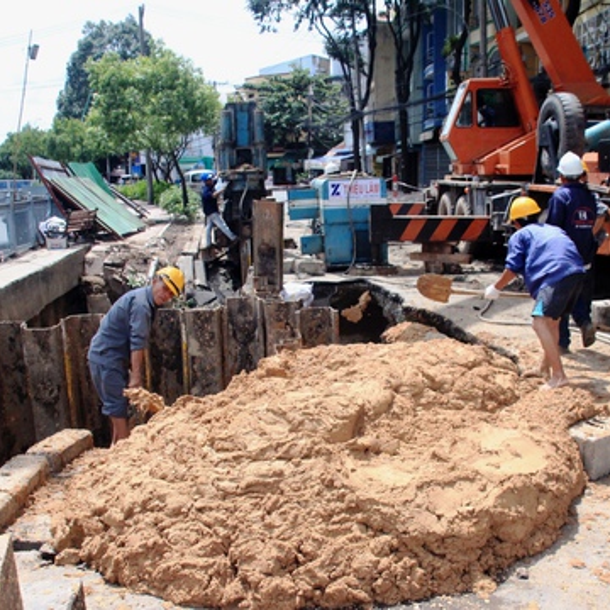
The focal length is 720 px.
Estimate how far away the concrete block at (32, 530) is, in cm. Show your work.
Edges: (6, 532), (51, 532)
True size ≈ 21.5 cm
Size in the image = 51 − 6 = 45 px
Distance = focal length × true size ÷ size in the image = 720 × 21.5 ÷ 45 = 344.0 cm
